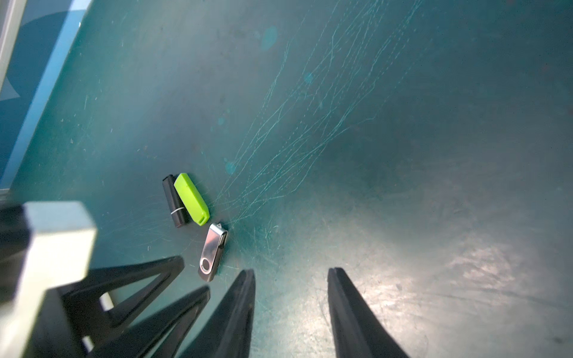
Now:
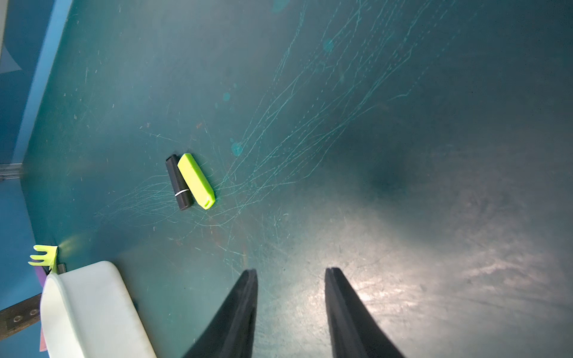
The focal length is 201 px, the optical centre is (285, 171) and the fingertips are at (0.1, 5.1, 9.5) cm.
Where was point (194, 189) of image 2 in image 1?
[189, 207]
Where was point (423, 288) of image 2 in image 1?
[398, 287]
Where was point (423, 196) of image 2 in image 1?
[392, 203]
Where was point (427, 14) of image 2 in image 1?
[385, 54]
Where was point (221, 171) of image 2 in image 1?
[216, 189]
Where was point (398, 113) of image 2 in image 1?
[368, 133]
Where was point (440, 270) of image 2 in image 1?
[411, 269]
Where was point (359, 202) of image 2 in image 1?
[340, 211]
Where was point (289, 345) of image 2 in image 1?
[282, 356]
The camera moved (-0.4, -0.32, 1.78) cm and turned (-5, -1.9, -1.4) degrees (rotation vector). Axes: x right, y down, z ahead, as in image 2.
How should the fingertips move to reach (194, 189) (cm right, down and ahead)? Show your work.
Same point in image 1: (189, 207)
Lens distortion: small
Corrected for the turn = (189, 207) rotated by (5, 1.9, 1.4) degrees = (197, 187)
Shift in x = 197 - 194 = 3 px, too small to triangulate
Depth ≈ 20.8 cm
Right of the camera ≈ -9.4 cm
Down from the camera ≈ 1.7 cm
Offset = (right, down, depth) - fingertips = (-9.4, 1.7, 20.8) - (0.1, 5.1, 9.5) = (-9.5, -3.4, 11.3) cm
If I closed now, would that point be between the fingertips? no
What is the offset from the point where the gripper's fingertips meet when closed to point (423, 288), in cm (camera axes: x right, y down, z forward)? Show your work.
Same point in image 1: (398, 287)
Lens distortion: small
Corrected for the turn = (398, 287) rotated by (5, 1.9, 1.4) degrees = (399, 269)
Shift in x = 399 - 423 = -24 px
Pixels from centre = 399 - 285 = 114 px
Depth = (focal length * move right - pixels from centre * move ahead) / shift = (201 * (-0.4) - 114 * 1.78) / (-24) = (-80.4 - 202.92) / (-24) = -283.32 / (-24) = 11.8 cm
Right of the camera ≈ 8.1 cm
Down from the camera ≈ 6.4 cm
Offset = (right, down, depth) - fingertips = (8.1, 6.4, 11.8) - (0.1, 5.1, 9.5) = (8.0, 1.3, 2.3) cm
If I closed now, would that point be between the fingertips? no
